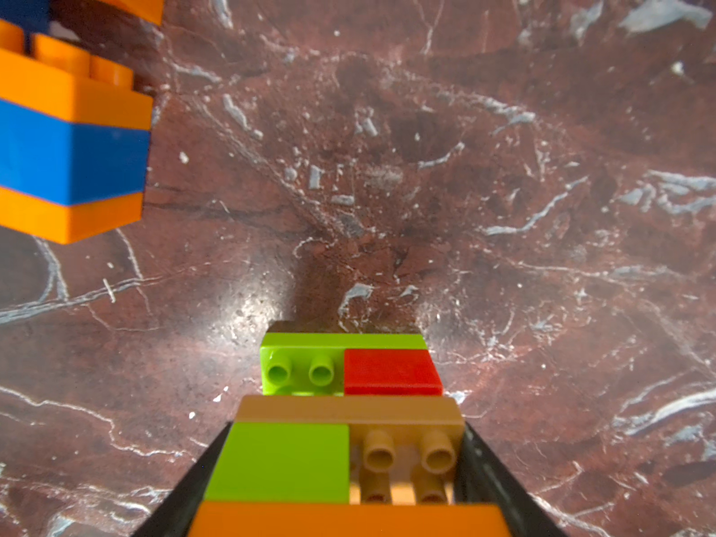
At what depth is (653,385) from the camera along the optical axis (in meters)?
0.137

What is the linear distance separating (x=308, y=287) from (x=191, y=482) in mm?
64

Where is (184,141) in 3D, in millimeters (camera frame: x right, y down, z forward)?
(-58, -39, 97)

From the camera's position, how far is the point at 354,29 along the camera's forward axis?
0.293 feet

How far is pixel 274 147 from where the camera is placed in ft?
0.325

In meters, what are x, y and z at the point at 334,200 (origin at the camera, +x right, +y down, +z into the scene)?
(-0.009, -0.022, 0.105)

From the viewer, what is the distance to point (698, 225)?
114 mm

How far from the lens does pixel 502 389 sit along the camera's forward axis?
0.135m

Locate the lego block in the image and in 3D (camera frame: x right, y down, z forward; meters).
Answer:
(341, 419), at (-0.005, 0.039, 0.084)

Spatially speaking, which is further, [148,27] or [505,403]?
[505,403]

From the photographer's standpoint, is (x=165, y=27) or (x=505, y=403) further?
(x=505, y=403)

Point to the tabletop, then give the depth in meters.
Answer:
(527, 210), 0.110 meters

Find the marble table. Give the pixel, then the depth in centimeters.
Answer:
(248, 301), 11.6 centimeters

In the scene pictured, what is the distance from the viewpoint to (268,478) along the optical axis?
0.068m

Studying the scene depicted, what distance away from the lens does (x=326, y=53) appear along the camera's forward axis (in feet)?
0.299

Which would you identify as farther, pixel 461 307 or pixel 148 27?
pixel 461 307

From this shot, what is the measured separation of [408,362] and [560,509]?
0.130 metres

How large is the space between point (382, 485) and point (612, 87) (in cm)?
13.3

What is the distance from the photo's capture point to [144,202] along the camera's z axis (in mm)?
102
